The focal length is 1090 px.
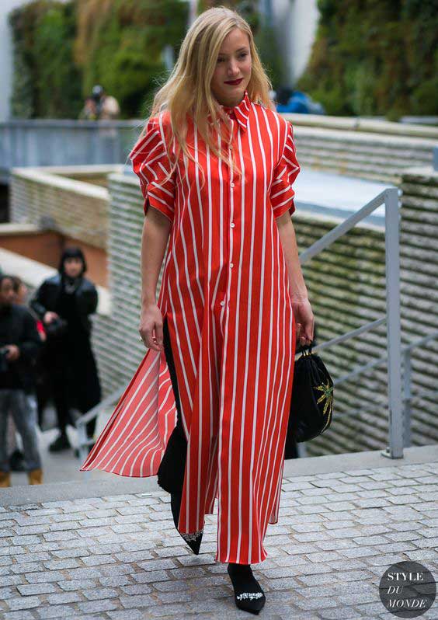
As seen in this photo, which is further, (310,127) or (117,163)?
(117,163)

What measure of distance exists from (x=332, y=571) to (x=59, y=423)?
5.98m

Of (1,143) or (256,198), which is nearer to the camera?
(256,198)

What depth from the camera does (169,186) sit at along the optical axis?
11.0ft

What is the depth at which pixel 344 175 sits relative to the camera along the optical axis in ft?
34.3

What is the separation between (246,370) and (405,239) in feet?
14.0

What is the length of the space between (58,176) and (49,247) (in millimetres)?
1394

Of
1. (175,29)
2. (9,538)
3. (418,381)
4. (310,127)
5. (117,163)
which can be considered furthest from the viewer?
(175,29)

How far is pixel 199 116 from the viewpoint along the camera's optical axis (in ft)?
10.9

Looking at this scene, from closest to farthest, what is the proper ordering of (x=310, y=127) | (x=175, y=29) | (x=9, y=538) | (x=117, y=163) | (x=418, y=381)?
(x=9, y=538) < (x=418, y=381) < (x=310, y=127) < (x=117, y=163) < (x=175, y=29)

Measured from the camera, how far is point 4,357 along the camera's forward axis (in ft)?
24.2

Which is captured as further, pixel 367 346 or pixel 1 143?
pixel 1 143

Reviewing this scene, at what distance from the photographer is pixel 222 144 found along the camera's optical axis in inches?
131

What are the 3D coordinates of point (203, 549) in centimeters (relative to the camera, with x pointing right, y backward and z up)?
(-5, -383, -85)

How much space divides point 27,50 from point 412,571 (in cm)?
3219

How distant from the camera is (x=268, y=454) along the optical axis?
342 cm

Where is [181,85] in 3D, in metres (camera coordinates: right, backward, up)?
(-0.11, -3.31, 0.68)

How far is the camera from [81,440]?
316 inches

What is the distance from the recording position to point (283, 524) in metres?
4.09

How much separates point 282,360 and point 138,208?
25.0ft

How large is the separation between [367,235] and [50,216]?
1095 centimetres

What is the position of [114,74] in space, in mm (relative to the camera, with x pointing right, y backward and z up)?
(-2587, -26875, 5819)

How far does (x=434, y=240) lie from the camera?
281 inches
